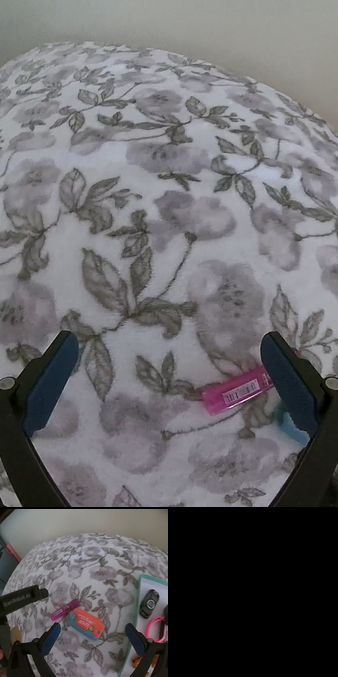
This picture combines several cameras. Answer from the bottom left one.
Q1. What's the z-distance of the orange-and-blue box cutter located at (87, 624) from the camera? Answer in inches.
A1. 5.4 in.

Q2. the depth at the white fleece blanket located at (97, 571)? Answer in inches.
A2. 8.4 in.

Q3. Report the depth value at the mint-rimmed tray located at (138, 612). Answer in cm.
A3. 11.2 cm.

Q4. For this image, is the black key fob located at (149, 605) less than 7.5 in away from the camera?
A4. Yep.

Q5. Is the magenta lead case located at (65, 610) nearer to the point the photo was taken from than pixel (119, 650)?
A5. Nope.

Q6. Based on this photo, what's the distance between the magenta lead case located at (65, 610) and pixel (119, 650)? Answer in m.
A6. 0.146 m.

